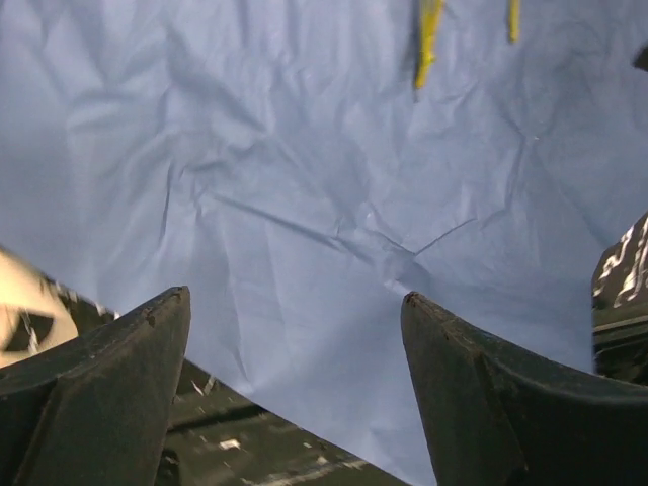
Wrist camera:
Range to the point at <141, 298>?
About 0.243 metres.
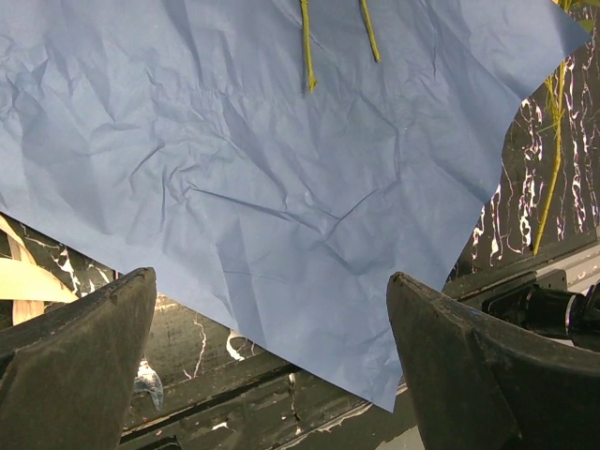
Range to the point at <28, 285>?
About 0.234 metres.
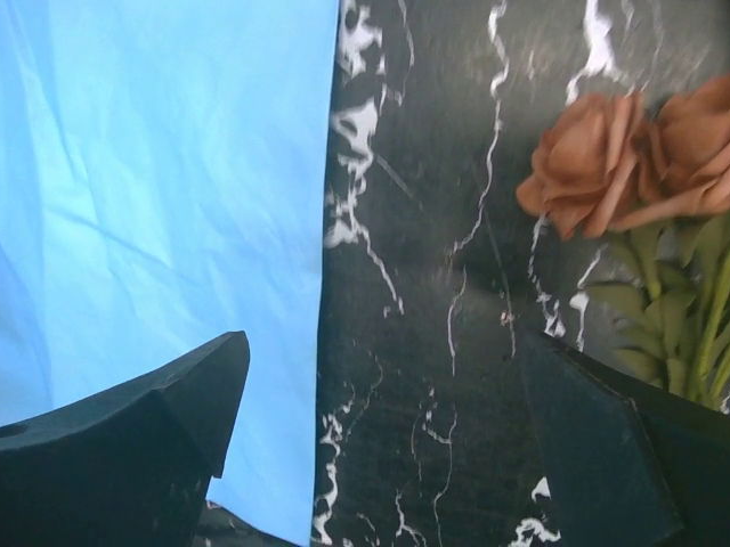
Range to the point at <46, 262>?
About 0.293 metres.
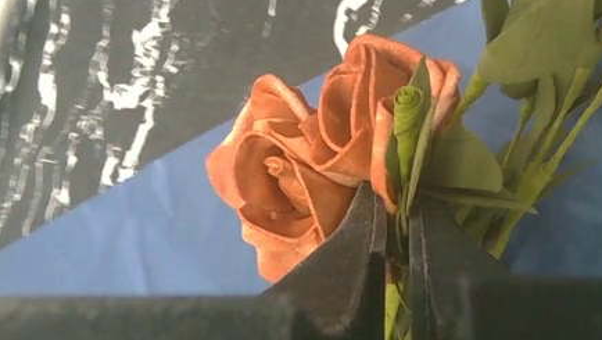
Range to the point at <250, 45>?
About 0.276 metres.
